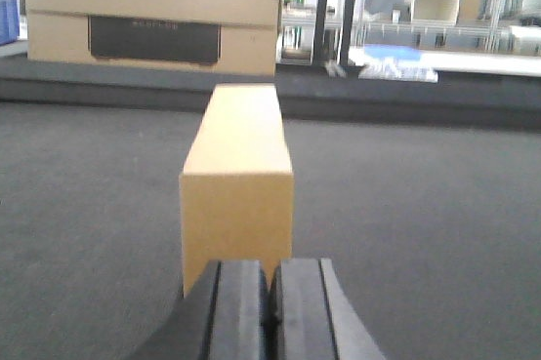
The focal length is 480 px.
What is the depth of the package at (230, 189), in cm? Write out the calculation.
Physical span ≈ 5.4 cm
Endpoints: (180, 189), (293, 189)
Span in the image = 293 − 180 = 113 px
Distance from the camera = focal length × physical span / span in the image = 480 × 5.4 / 113 = 22.9 cm
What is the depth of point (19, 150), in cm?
68.1
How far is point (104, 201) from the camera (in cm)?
53.7
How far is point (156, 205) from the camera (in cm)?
53.2
